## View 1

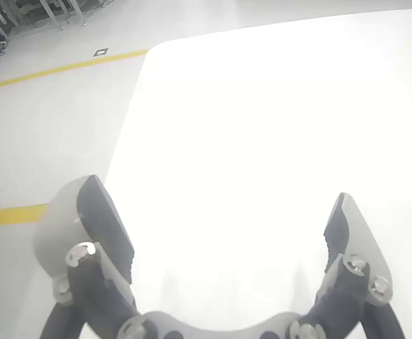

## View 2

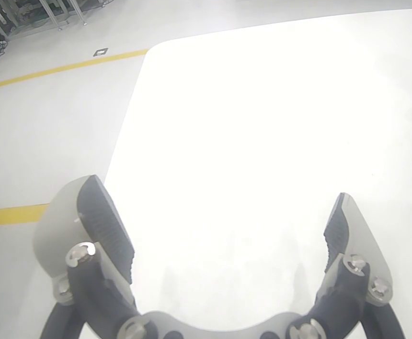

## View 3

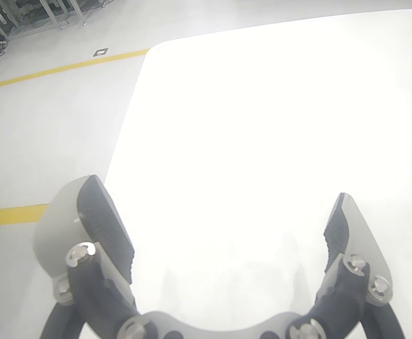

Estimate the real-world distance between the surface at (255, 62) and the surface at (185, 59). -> Straight line: 13.6 cm.
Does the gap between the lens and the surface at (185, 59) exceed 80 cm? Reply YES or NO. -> NO
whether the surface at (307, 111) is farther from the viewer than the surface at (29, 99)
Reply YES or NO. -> NO
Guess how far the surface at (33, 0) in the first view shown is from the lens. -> Roughly 357.1 cm from the viewpoint.
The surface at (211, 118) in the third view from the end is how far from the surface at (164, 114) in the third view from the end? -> About 7.5 cm apart.
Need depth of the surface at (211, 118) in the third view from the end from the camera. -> Close to 33.1 cm.
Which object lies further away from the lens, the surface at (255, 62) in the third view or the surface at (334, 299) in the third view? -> The surface at (255, 62) in the third view lies farther out.
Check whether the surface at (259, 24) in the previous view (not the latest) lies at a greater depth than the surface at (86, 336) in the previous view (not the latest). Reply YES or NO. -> YES
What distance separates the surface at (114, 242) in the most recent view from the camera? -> Roughly 9.7 cm.
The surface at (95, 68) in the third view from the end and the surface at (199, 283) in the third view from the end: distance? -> roughly 240.3 cm
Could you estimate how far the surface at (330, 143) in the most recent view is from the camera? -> About 26.3 cm.
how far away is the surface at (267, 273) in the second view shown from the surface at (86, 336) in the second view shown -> Best guess: 16.3 cm.
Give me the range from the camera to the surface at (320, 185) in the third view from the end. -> 23.2 cm from the camera.
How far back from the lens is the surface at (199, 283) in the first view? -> It's about 19.7 cm away.
